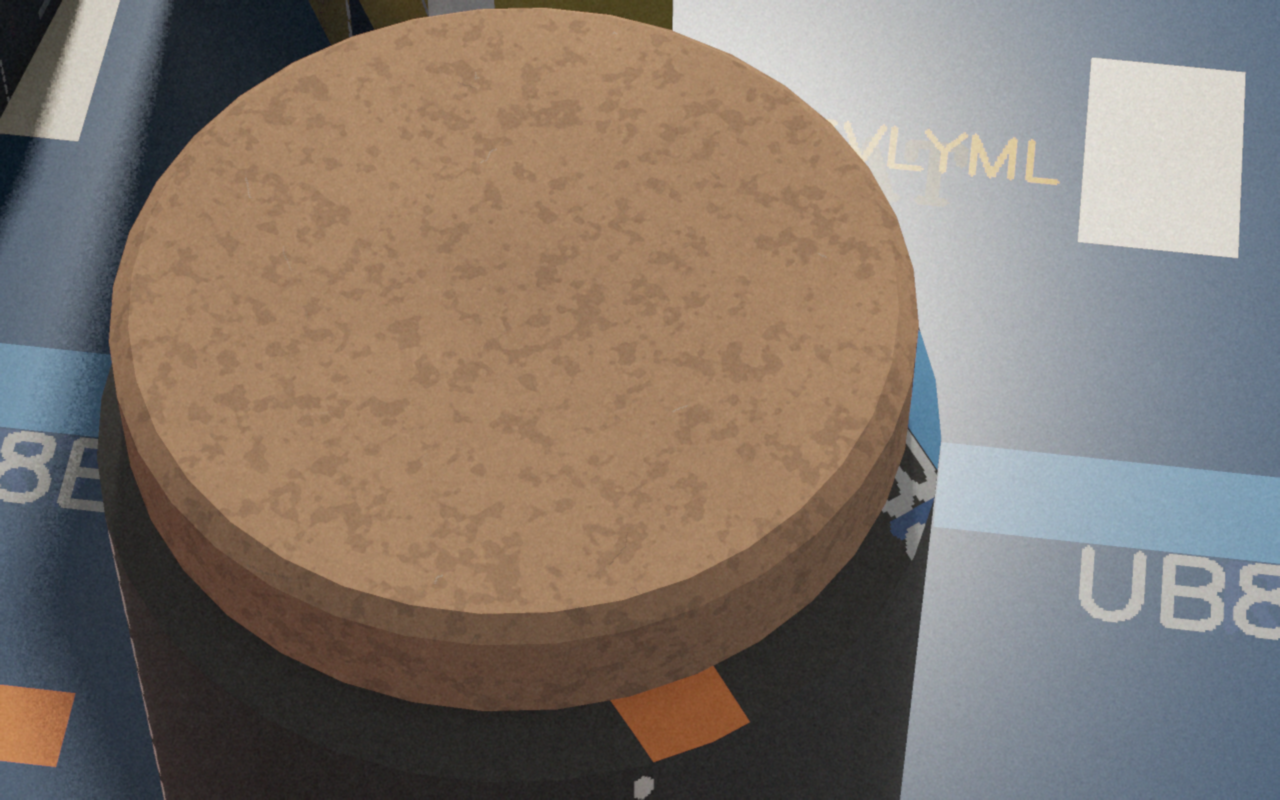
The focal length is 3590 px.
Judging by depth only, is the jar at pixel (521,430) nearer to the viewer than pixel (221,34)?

yes

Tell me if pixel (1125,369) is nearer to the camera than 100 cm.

yes

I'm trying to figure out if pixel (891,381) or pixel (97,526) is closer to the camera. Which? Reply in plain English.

It's pixel (891,381).

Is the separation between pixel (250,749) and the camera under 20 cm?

no

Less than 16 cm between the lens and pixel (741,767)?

no

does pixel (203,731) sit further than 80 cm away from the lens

no

